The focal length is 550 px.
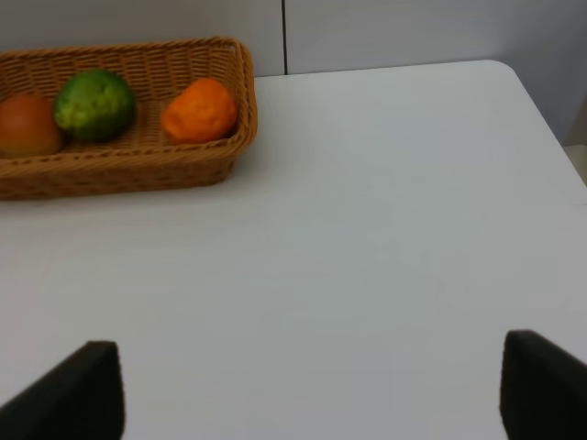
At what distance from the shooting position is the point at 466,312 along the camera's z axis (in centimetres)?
44.6

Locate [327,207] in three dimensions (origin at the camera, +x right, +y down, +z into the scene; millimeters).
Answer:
(35, -16, 533)

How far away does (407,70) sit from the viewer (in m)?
0.701

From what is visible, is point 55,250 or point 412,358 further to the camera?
point 55,250

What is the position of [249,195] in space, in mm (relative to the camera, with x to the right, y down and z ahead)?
(-41, -28, 548)

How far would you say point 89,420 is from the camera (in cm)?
10.9

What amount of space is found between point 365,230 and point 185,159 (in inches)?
6.90

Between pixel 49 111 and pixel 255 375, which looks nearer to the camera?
pixel 255 375

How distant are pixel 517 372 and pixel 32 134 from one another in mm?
535

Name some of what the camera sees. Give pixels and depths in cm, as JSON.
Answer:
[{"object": "tan basket", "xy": [119, 170], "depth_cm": 50.8}]

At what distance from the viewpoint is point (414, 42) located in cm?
68.7

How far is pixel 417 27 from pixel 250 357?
1.510 ft

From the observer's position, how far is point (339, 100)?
66.0 centimetres

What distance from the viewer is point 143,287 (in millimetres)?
472

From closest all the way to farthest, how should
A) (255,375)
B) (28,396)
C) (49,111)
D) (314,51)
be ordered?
(28,396)
(255,375)
(49,111)
(314,51)

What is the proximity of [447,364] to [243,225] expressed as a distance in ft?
0.719

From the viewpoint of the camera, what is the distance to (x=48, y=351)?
431 mm

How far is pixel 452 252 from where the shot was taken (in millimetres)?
489
